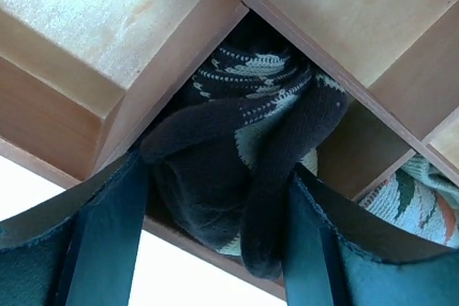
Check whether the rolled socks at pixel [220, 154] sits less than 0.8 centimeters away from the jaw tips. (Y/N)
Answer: N
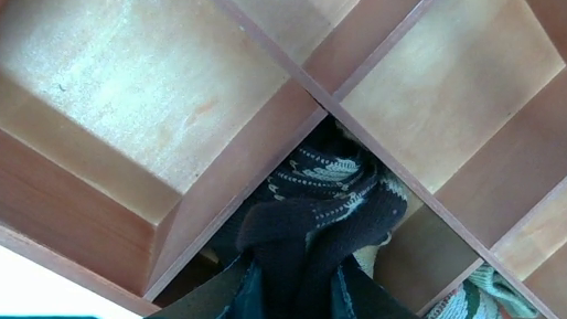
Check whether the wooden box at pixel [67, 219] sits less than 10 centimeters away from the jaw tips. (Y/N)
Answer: Y
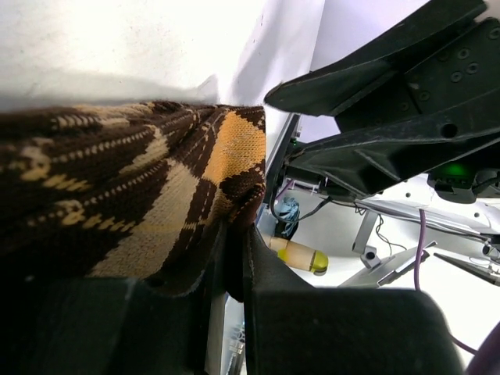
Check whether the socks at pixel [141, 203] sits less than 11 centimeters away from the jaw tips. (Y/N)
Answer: Y
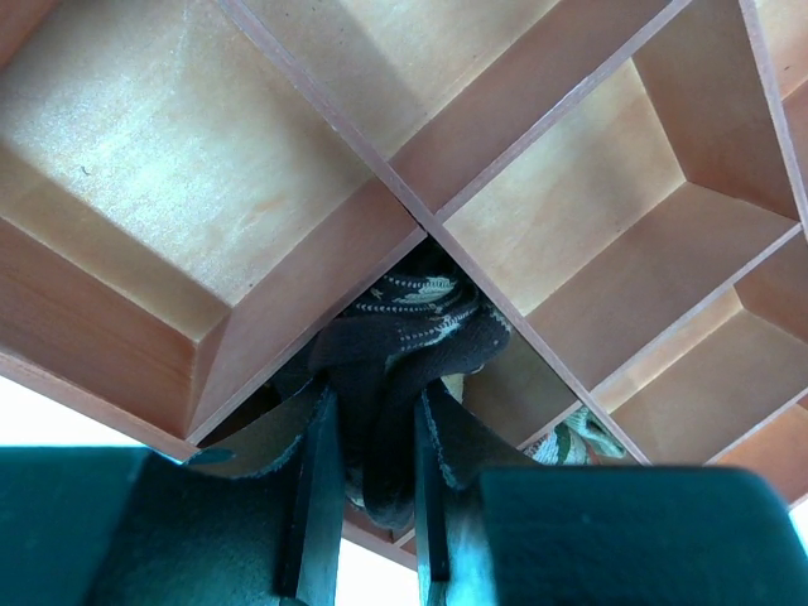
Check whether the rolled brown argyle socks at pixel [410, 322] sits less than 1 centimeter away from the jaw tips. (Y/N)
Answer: N
